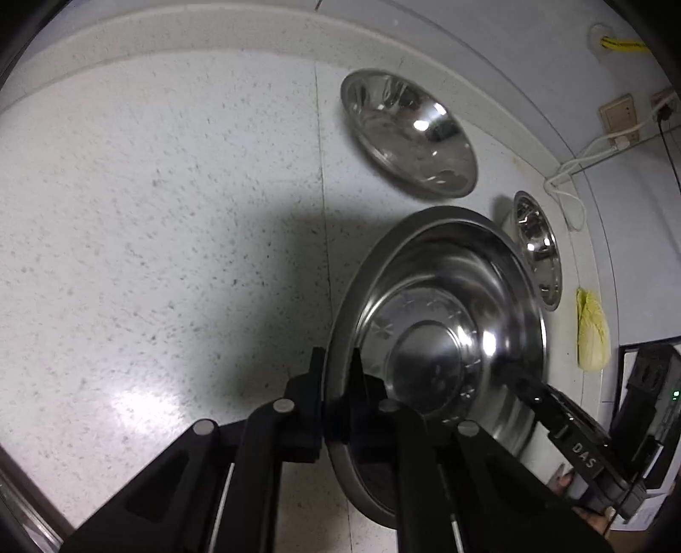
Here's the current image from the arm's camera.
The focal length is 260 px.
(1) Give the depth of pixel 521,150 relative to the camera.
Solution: Approx. 298 millimeters
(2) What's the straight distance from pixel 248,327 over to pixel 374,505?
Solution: Approx. 101 millimeters
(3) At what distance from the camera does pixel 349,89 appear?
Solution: Approx. 142 millimeters
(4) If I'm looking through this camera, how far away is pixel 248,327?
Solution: Approx. 122 millimeters
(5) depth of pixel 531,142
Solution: Approx. 277 millimeters
